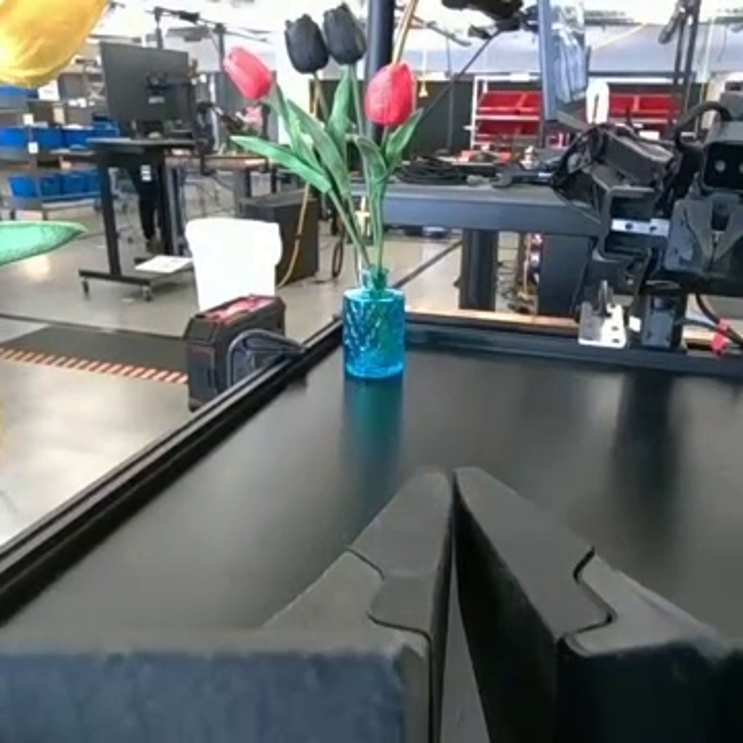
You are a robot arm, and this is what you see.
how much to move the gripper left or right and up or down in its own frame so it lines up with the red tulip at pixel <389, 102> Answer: 14 millimeters to the left / 78 millimeters up
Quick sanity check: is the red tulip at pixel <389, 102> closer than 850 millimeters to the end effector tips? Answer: yes
